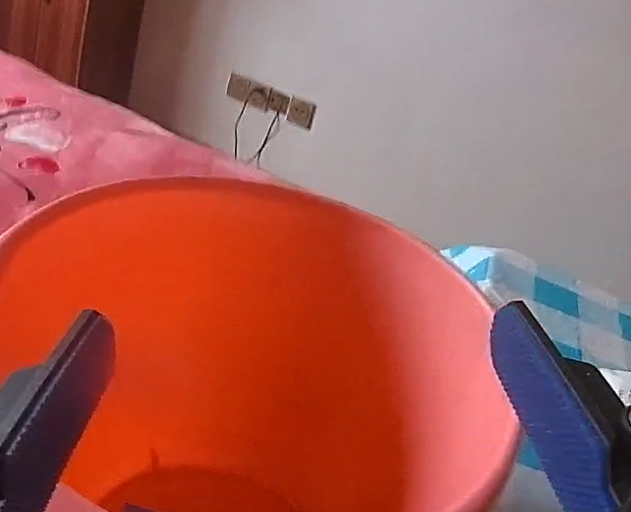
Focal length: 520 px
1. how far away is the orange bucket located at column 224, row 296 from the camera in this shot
Around 277 millimeters.
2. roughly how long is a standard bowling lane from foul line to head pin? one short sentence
it's about 60 feet, or a little over 18 meters.
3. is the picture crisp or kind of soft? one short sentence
it's a bit soft and grainy, without much fine detail.
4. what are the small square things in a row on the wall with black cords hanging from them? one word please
outlets
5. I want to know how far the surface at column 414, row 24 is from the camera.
1396 millimeters, roughly.
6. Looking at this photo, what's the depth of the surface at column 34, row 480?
It's roughly 73 millimeters from the lens.
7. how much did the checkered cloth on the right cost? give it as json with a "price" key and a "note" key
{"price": null, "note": "can't tell the price from a photo"}
